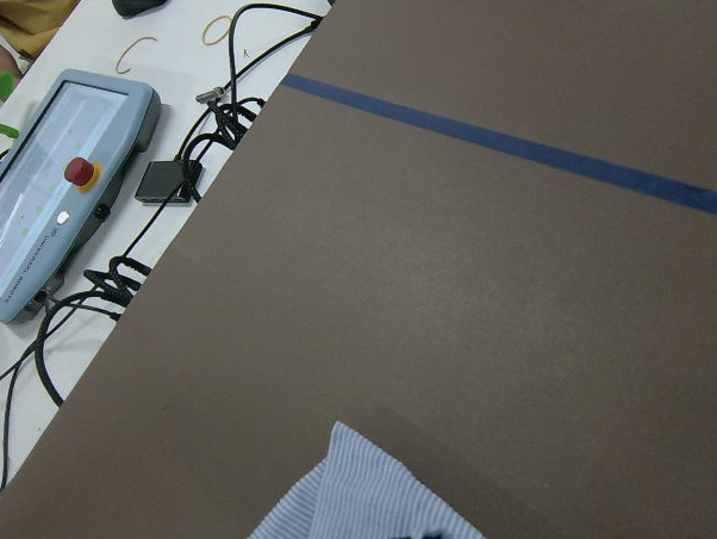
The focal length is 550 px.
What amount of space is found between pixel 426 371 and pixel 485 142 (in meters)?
0.12

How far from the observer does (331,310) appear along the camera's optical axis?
289 mm

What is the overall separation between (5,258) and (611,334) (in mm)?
640

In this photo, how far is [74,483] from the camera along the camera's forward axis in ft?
1.06

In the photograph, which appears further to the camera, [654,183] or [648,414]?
[654,183]

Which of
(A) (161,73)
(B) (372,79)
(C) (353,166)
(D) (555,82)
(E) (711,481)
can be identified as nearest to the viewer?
(E) (711,481)

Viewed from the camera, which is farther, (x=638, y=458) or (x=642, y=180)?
(x=642, y=180)

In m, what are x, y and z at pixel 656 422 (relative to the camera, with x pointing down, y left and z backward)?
(0.056, -0.110, -0.200)

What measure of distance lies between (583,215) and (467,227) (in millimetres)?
54

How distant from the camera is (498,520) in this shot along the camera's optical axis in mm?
211

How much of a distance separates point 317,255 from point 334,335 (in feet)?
0.17

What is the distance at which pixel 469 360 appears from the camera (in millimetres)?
243

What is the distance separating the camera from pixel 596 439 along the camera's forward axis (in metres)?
0.21

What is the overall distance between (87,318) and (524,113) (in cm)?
46.5

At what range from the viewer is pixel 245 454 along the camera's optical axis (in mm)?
277

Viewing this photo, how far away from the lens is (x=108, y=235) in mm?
590

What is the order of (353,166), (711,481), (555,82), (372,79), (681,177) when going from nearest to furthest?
(711,481)
(681,177)
(555,82)
(353,166)
(372,79)

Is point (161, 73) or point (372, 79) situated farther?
point (161, 73)

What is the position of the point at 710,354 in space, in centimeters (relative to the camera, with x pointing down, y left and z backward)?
(3.1, -13.0, -20.1)

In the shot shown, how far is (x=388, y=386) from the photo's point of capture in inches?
10.08

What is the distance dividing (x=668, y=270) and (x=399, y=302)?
11.8cm

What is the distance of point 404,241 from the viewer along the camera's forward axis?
0.29 m

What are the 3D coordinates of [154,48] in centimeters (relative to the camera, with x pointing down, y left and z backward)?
(-28.5, 26.3, -71.7)
